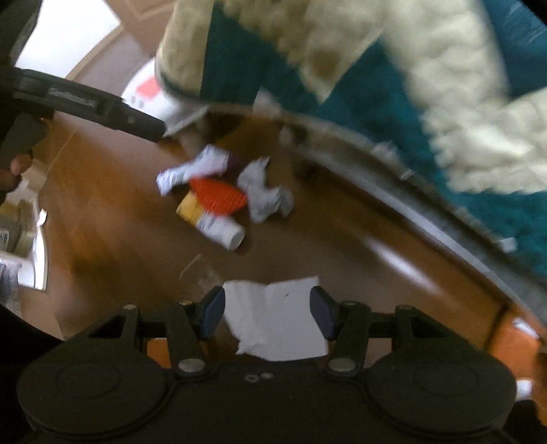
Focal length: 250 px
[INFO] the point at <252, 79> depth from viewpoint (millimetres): 221
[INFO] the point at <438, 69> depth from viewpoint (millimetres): 90
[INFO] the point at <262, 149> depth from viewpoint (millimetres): 501
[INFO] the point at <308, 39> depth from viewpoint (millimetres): 141
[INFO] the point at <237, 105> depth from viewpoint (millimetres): 263
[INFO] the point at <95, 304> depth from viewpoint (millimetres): 512
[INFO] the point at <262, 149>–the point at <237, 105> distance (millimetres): 241
